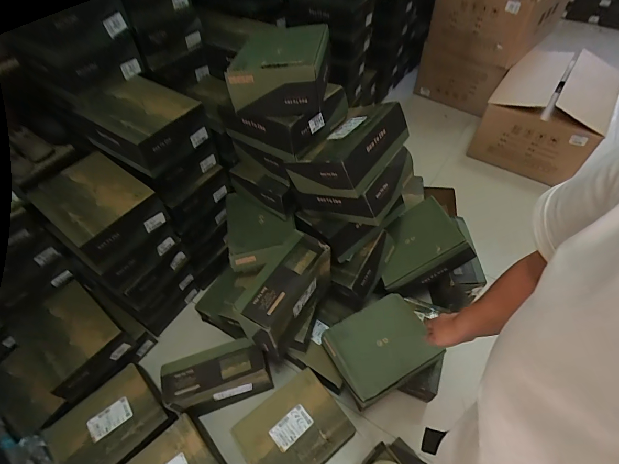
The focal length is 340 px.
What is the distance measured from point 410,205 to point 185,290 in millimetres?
1035

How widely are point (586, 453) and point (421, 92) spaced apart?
2.61 metres

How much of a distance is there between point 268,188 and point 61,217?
0.62 meters

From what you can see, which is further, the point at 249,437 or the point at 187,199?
the point at 187,199

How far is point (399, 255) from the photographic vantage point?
1.31 meters

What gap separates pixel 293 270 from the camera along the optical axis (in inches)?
40.09

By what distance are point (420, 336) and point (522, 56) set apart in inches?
76.63

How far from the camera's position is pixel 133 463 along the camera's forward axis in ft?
3.51

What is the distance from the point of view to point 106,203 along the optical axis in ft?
3.31

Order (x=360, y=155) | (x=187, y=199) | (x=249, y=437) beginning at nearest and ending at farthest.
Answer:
(x=360, y=155) → (x=249, y=437) → (x=187, y=199)

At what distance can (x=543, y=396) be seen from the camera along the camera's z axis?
0.20m

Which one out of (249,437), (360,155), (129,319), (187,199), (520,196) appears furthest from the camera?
(520,196)

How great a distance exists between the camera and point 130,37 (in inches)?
44.52

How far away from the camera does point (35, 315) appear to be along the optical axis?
1.23 m

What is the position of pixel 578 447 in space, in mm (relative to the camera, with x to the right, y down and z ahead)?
(131, 105, 167)

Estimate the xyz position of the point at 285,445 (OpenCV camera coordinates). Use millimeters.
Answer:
(-76, 668, 1073)

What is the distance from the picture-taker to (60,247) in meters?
1.23

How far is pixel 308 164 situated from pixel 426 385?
82.1 cm

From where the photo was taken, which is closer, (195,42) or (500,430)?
(500,430)

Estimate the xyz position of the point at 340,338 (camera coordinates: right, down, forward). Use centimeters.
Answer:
(10.3, 34.9, 113.2)

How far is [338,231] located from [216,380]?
2.021 ft

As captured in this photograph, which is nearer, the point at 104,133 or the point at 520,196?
the point at 104,133

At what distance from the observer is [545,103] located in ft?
5.63
